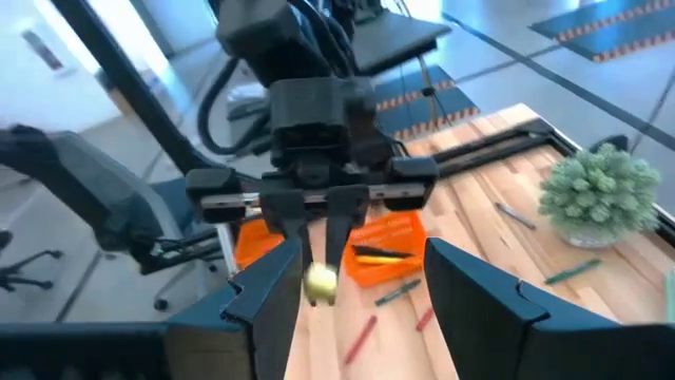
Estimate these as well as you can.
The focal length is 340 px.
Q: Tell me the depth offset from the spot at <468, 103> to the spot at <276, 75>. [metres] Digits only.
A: -2.25
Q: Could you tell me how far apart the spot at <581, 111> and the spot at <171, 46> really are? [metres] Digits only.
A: 5.58
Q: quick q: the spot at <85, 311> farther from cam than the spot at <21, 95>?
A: no
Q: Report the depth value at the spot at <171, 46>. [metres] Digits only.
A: 5.38
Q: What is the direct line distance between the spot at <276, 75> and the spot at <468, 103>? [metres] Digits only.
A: 2.54
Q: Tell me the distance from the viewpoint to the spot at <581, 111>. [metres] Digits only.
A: 2.04
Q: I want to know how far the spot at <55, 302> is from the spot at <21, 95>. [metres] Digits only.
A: 3.54
